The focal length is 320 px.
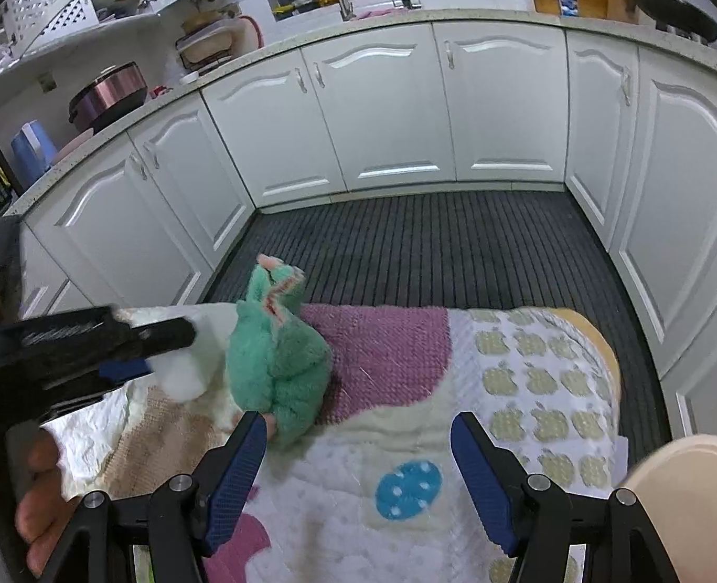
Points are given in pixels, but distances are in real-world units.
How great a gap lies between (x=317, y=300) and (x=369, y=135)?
671mm

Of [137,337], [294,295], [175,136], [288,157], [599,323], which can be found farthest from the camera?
[288,157]

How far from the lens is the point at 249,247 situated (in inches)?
52.71

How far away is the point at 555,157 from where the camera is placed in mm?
1036

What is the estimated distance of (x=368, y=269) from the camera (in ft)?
3.440

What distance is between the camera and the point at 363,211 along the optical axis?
130.1 centimetres

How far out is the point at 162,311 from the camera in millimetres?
295

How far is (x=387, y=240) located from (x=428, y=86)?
59.8 centimetres

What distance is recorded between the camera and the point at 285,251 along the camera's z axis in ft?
4.060

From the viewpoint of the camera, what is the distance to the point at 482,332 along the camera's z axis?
18.6cm

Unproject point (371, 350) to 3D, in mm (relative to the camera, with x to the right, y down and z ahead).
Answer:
(8, 36, 197)

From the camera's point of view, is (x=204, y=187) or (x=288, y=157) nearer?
(x=204, y=187)

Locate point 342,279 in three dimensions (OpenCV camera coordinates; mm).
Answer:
(-52, -38, 1047)

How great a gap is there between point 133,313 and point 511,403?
381mm

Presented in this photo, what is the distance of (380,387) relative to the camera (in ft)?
0.583

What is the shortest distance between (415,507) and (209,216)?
1.256 metres

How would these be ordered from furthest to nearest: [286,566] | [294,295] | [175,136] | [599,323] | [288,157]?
[288,157] → [175,136] → [599,323] → [294,295] → [286,566]

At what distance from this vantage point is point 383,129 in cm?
112.3

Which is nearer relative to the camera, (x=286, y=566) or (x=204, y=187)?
(x=286, y=566)

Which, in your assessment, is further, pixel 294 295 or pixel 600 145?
pixel 600 145

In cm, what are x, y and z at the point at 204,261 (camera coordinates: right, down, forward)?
(-57.8, -12.7, 112.2)

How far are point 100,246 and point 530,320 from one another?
95.6cm

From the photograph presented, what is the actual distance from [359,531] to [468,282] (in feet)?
2.840
